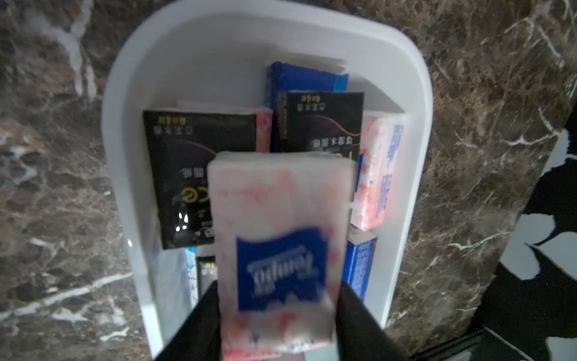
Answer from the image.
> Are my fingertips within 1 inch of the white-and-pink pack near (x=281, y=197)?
No.
